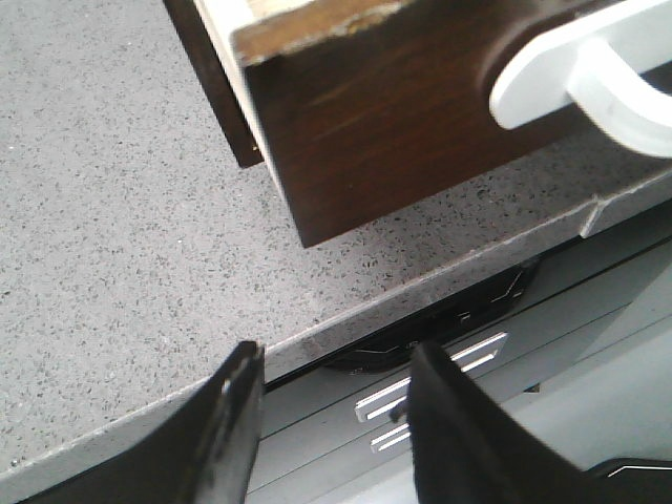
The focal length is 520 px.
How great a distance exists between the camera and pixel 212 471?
7.3 cm

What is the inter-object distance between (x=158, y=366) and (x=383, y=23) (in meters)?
0.221

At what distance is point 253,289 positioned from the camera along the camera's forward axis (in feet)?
0.909

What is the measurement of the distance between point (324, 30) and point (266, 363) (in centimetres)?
20.7

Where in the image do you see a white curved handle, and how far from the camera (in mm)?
[589,75], 115 mm

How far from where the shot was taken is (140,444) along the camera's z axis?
0.074 metres

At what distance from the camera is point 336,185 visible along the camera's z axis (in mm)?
134

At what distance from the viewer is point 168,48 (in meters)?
0.380

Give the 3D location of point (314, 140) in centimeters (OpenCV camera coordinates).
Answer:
(-0.5, -2.0, 11.5)

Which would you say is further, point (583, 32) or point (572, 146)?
point (572, 146)

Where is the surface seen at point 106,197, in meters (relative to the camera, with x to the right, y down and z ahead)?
(-0.140, -0.020, 0.318)

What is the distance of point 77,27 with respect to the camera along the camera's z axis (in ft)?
1.326

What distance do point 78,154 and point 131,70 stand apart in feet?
0.250

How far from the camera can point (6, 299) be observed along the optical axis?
29.0 centimetres

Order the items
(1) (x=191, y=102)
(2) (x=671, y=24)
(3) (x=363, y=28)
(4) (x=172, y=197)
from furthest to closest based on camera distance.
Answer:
(1) (x=191, y=102), (4) (x=172, y=197), (2) (x=671, y=24), (3) (x=363, y=28)

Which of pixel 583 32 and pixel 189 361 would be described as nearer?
pixel 583 32

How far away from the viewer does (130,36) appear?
1.285ft

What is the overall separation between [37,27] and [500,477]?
0.468 meters
